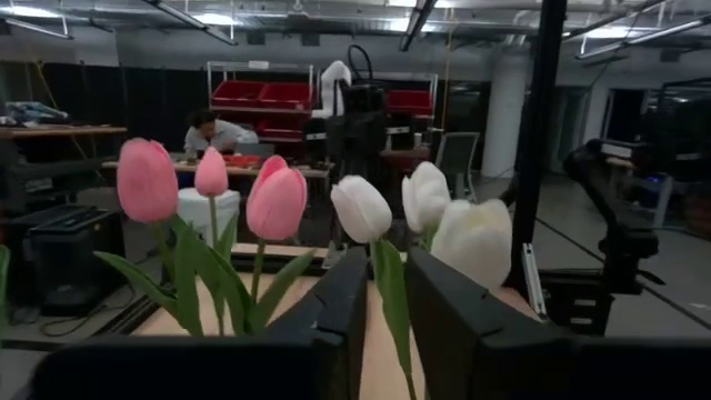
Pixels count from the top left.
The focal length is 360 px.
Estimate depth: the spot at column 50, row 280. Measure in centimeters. about 207.1 cm
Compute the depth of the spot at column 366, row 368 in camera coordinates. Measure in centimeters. about 54.4 cm
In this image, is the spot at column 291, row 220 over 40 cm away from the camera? nope
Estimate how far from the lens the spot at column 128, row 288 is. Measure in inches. about 95.0 in
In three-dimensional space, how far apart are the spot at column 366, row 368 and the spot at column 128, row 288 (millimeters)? about 2462 mm
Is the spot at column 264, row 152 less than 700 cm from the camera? yep
